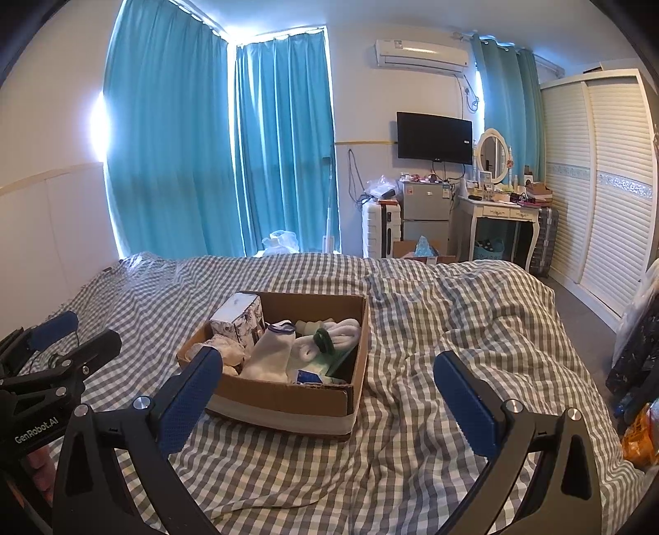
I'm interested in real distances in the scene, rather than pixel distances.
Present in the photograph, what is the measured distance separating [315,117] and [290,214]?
97.3cm

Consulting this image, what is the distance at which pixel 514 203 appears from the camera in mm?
1690

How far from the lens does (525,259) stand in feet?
6.217

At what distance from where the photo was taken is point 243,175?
2.185 meters

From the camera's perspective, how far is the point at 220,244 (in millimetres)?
1914

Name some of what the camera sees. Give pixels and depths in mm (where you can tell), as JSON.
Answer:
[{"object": "small fridge", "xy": [424, 218], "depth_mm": 1869}, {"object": "white wardrobe", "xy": [597, 185]}, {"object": "green band", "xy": [325, 339]}, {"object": "grey checked bed cover", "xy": [453, 329], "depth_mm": 410}, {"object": "open cardboard box", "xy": [288, 401], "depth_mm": 237}, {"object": "small patterned carton", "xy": [239, 319], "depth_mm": 318}]

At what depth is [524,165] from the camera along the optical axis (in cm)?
176.0

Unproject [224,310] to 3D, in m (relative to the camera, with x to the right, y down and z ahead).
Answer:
(-0.148, 0.048, 0.336)

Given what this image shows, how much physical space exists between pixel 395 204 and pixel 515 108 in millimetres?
1705

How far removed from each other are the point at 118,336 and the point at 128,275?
82.0cm

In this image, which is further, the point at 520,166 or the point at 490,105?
the point at 520,166

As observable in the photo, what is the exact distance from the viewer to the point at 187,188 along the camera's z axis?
56.95 inches

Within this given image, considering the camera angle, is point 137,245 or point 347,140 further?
point 347,140

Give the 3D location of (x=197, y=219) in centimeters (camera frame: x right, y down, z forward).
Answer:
(-93.1, -40.5, 158.8)

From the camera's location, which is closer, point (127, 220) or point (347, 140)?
point (127, 220)

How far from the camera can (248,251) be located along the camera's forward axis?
2.450 m

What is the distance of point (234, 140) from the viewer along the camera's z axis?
80.09 inches

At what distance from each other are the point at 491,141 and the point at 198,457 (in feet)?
8.752
